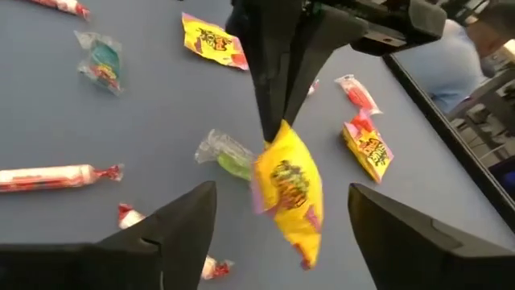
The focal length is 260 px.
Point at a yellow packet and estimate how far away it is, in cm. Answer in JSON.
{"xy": [288, 180], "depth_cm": 11.7}
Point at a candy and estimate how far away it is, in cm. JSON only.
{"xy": [74, 176], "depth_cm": 15.7}
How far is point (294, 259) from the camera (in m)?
0.197
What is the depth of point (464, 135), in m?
2.306
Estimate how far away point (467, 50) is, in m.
1.114
